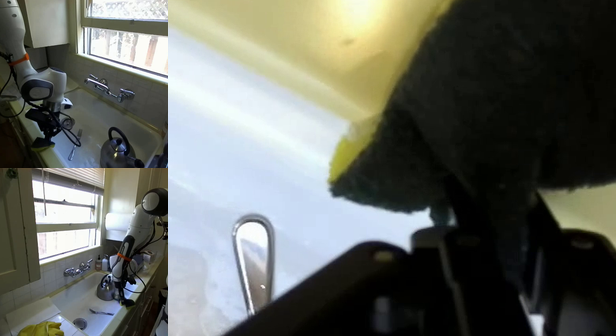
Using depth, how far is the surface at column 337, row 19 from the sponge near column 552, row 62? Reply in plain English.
It's about 6.5 centimetres.
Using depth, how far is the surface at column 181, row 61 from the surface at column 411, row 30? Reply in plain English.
It's about 7.6 centimetres.
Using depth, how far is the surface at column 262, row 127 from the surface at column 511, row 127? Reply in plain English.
It's about 9.4 centimetres.
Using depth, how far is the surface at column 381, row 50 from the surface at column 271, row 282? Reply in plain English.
It's about 23.1 centimetres.
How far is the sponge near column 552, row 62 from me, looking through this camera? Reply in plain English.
It's about 12.2 centimetres away.
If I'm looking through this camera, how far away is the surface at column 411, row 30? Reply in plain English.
The camera is 16.3 centimetres from the surface at column 411, row 30.
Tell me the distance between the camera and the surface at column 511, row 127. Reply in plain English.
Its depth is about 13.1 centimetres.
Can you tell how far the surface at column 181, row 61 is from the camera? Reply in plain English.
18.3 centimetres or so.
